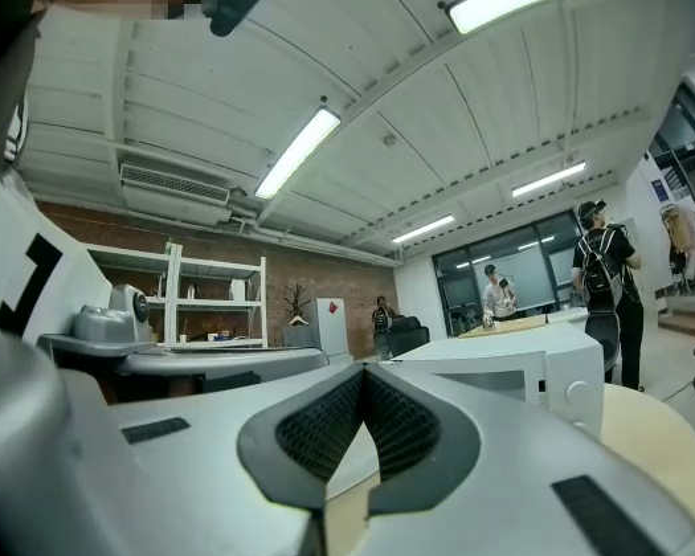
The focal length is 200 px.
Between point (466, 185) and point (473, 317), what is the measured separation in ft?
10.103

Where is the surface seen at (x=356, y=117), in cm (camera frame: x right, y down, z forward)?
(5.0, -128.6, 133.9)

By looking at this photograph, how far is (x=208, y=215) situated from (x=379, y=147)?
2300 millimetres

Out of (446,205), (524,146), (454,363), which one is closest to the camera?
(454,363)

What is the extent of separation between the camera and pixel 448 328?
4457 mm

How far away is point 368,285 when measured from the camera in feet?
15.288

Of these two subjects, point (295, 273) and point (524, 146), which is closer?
point (524, 146)

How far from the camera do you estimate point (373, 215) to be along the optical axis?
344.0 centimetres

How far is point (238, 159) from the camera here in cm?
190.8

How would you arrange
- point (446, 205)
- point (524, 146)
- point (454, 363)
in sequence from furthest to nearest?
point (446, 205) → point (524, 146) → point (454, 363)

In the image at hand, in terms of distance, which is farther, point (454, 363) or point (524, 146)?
point (524, 146)

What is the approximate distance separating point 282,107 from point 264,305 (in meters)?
2.053

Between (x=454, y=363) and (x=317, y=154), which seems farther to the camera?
(x=317, y=154)

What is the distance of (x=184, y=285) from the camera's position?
85.51 inches

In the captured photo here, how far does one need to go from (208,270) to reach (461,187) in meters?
3.603

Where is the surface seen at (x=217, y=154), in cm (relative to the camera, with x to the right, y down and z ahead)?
(-142.6, -130.9, 177.1)

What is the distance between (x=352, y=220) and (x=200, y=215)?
2.406 meters

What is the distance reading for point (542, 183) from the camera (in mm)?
1861

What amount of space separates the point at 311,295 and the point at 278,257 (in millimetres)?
876

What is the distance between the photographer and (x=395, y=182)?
8.419 feet

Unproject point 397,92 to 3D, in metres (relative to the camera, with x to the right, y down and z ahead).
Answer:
(0.342, -1.376, 1.118)

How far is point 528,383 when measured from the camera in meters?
0.253

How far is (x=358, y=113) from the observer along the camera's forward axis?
1322 mm
